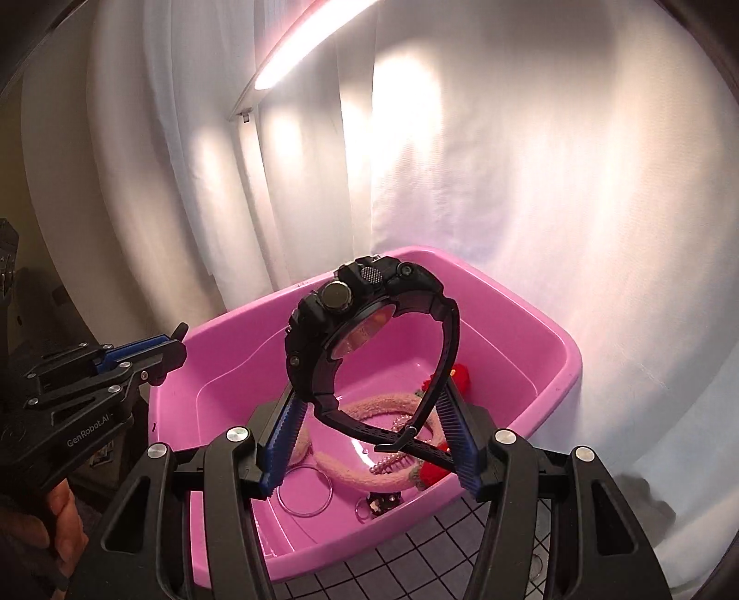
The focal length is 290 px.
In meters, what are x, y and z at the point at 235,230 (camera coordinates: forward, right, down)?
(0.415, -0.224, -0.139)

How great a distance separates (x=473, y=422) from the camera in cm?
8.6

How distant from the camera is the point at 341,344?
0.095m

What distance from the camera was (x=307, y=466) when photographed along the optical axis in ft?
1.062

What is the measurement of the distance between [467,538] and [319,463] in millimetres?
194

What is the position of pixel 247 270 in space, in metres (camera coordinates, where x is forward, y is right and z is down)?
(0.465, -0.219, -0.078)

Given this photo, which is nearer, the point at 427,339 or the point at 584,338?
the point at 584,338

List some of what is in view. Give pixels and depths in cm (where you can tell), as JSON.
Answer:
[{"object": "black watch", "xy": [351, 333], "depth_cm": 9.4}, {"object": "small dark trinket", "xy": [381, 503], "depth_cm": 26.4}, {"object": "thin metal ring", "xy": [305, 492]}]

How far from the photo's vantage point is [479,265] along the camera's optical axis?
324 millimetres

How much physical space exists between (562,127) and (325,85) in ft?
1.136

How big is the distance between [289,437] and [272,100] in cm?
44.6

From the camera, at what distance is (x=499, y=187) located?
0.252 metres

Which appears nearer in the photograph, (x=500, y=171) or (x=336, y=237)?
(x=500, y=171)

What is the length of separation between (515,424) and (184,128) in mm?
531

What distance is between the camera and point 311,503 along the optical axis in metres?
0.286

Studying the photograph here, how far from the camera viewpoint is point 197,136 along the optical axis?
297mm

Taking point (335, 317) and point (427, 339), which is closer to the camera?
point (335, 317)

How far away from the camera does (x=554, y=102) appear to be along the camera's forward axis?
15.7 cm
